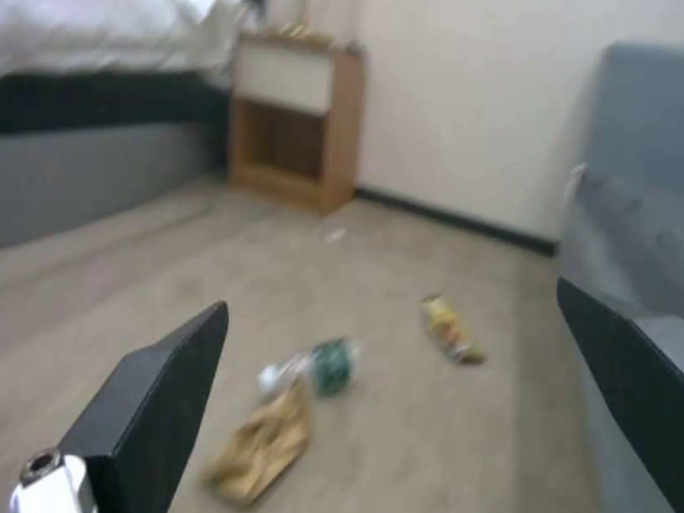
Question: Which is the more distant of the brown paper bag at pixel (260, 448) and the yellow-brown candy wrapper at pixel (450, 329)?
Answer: The yellow-brown candy wrapper

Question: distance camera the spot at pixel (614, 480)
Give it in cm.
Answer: 50 cm

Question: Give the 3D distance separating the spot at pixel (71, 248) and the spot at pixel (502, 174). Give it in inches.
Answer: 54 in

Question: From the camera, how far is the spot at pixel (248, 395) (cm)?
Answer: 67 cm

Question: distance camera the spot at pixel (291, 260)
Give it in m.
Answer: 1.15 m

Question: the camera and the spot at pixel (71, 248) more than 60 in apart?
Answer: No

